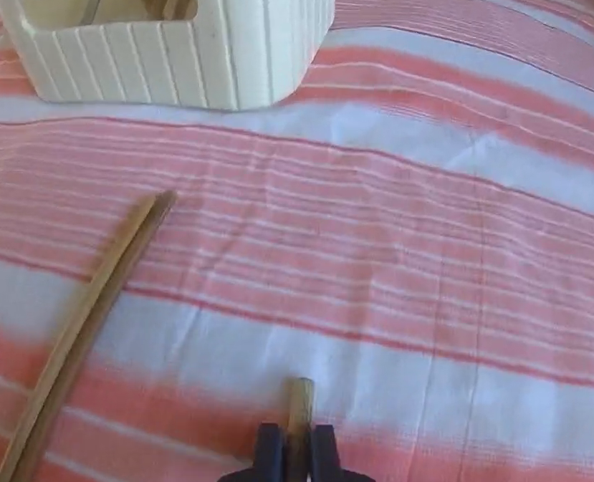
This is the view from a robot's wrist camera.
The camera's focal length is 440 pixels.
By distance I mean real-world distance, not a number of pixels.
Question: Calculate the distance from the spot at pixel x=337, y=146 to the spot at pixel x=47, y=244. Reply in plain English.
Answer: The distance of the spot at pixel x=337, y=146 from the spot at pixel x=47, y=244 is about 12.5 cm.

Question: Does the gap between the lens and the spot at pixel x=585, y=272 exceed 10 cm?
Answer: yes

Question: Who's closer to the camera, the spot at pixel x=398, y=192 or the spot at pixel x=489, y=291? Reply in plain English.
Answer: Checking the spot at pixel x=398, y=192 against the spot at pixel x=489, y=291, the one with less depth is the spot at pixel x=489, y=291.

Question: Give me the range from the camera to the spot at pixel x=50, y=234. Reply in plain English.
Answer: The spot at pixel x=50, y=234 is at a depth of 15.9 cm.

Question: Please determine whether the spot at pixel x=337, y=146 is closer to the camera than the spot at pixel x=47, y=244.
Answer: no

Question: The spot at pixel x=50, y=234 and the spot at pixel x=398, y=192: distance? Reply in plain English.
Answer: The real-world distance between the spot at pixel x=50, y=234 and the spot at pixel x=398, y=192 is approximately 14.0 cm.

